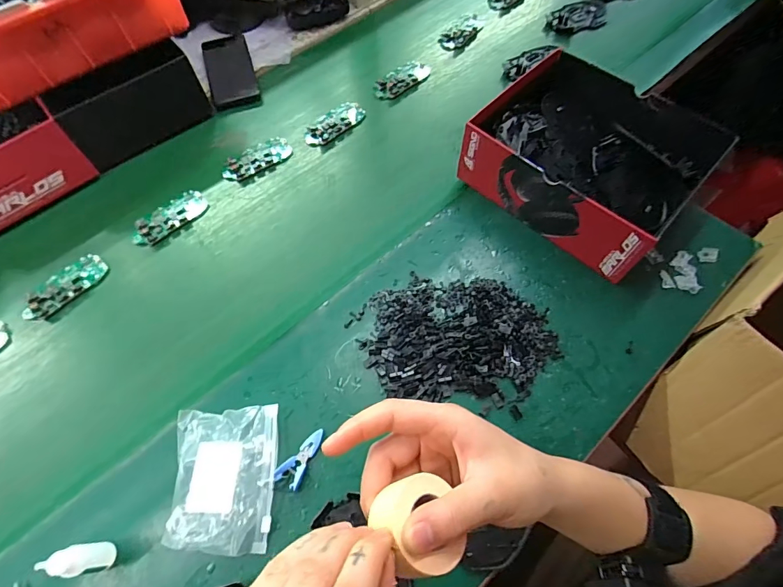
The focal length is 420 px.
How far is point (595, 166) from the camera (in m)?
0.46
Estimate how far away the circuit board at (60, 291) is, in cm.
49.9
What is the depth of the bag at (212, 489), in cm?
38.4
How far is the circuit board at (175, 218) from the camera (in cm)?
54.1
